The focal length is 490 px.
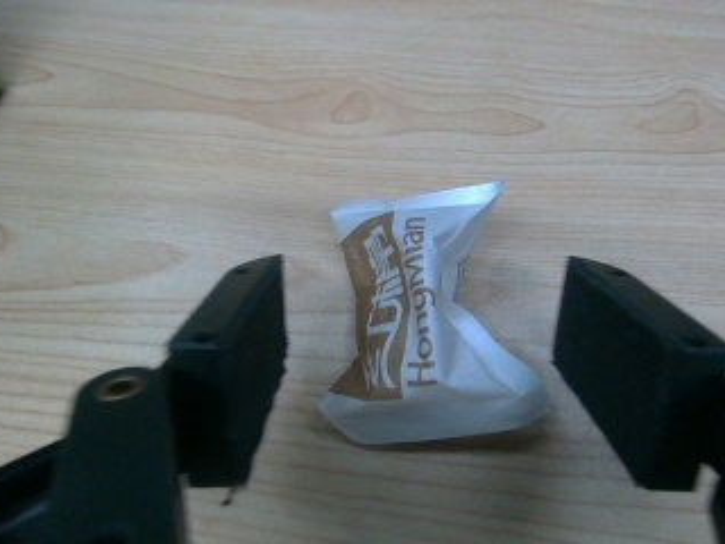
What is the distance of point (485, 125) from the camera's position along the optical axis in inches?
5.86

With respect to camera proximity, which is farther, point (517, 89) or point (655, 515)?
point (517, 89)

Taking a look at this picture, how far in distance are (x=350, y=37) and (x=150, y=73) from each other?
0.225ft

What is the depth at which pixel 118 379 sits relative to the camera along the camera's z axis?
6.8 centimetres

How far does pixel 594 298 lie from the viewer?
8.3 cm

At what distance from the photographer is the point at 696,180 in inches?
5.37

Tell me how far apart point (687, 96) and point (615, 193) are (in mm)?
48

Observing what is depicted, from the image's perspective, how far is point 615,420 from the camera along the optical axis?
0.078 meters

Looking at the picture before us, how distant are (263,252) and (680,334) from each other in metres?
0.097

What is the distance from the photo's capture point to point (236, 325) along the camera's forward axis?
0.241 ft

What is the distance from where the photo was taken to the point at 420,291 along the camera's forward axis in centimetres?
10.3

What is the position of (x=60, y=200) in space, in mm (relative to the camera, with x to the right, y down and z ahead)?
(-87, -21, 143)

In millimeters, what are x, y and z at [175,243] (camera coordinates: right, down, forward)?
(-51, -8, 135)

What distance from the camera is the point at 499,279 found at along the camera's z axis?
0.125m

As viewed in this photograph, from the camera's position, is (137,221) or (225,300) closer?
(225,300)

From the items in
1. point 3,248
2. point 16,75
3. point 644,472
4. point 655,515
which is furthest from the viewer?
point 16,75

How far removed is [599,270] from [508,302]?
3.7 cm
